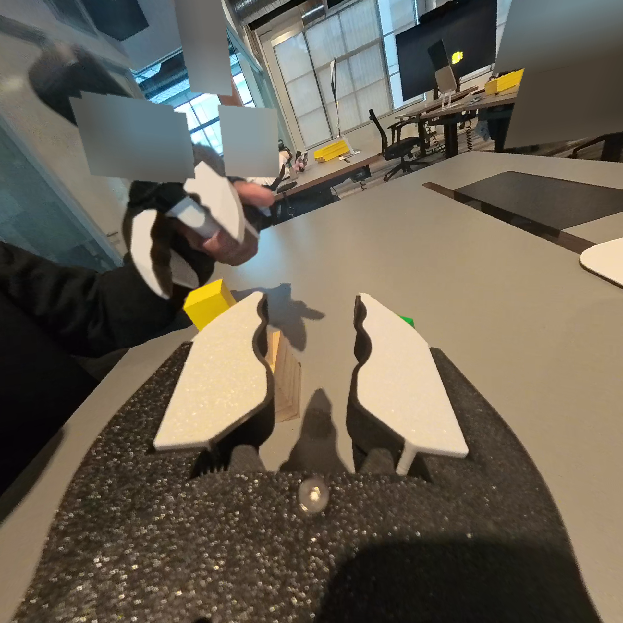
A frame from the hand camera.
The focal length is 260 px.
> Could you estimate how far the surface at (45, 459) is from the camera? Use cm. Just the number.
27.3
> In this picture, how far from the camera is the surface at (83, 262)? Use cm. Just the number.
214.9
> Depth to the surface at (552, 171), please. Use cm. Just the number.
40.4
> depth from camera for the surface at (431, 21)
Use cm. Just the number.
440.5
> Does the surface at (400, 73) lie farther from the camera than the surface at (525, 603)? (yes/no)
Yes.
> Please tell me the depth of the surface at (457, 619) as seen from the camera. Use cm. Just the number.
3.6
